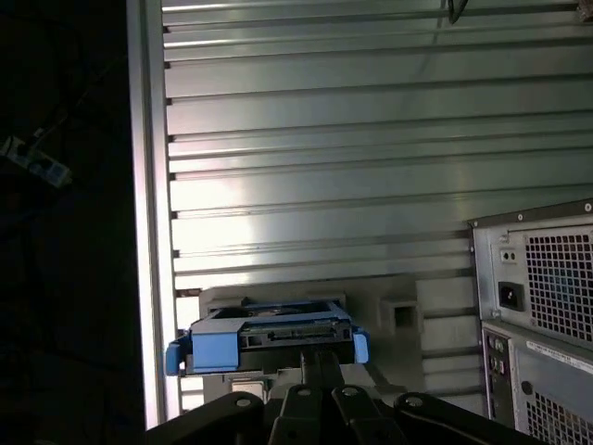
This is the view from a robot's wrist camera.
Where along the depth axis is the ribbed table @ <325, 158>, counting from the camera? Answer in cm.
37.6
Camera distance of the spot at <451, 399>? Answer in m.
0.364
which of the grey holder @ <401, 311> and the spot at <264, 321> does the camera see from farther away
grey holder @ <401, 311>
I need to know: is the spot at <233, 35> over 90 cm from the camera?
No.
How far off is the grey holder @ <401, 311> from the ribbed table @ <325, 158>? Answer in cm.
16.9
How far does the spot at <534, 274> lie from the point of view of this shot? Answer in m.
0.298
